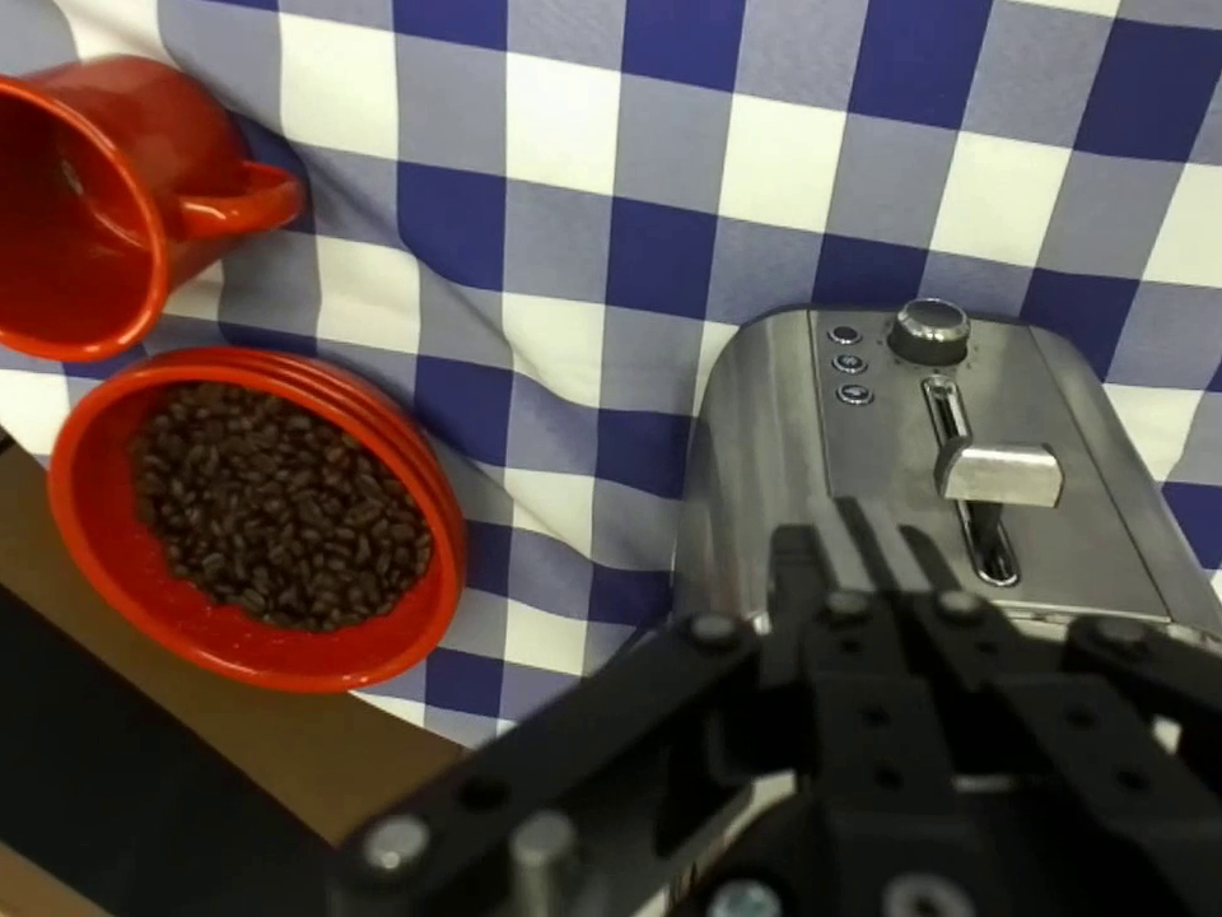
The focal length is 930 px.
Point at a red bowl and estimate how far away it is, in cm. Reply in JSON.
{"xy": [288, 660], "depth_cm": 41.7}
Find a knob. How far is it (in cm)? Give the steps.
Location: (932, 322)
Opposite edges: (891, 332), (969, 332)
Apparent span = 969 - 891 = 78 px
Real span ≈ 2.6 cm
Depth = focal length * real span / apparent span = 930 * 2.6 / 78 = 31.0 cm
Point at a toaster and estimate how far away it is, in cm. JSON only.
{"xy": [920, 412], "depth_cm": 29.8}
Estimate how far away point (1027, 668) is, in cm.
11.4
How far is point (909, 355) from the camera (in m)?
0.320
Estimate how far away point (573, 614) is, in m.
0.462
